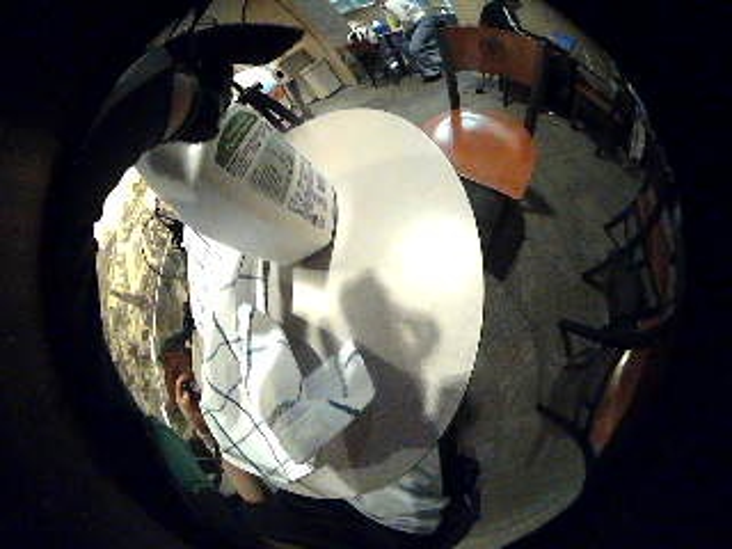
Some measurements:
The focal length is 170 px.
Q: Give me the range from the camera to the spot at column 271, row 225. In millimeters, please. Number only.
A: 112
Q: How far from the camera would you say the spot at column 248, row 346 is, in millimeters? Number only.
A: 100
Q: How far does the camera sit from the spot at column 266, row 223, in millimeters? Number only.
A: 108
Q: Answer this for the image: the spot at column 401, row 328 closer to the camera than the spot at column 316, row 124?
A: yes
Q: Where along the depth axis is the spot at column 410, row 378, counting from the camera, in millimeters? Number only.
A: 103
